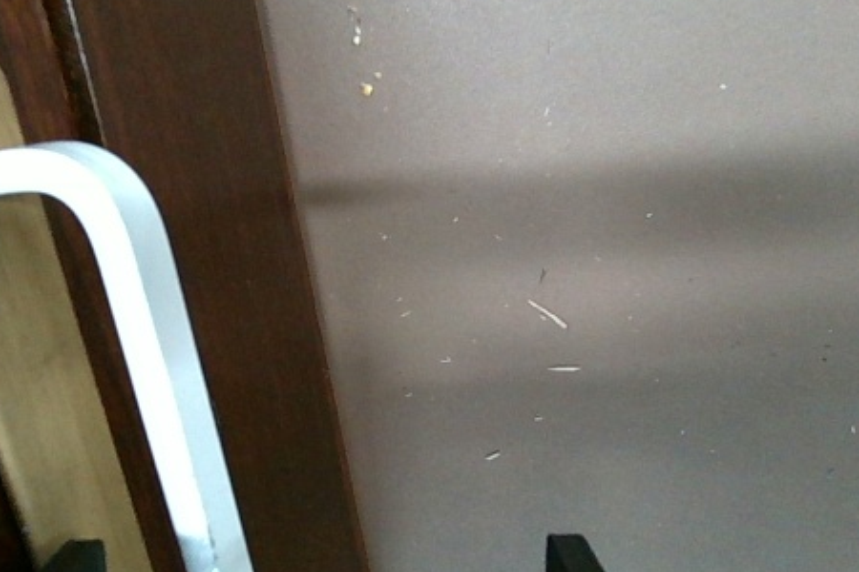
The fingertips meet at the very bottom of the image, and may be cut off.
* **sideways move to the handle at column 151, row 334:** 2.8 cm to the left
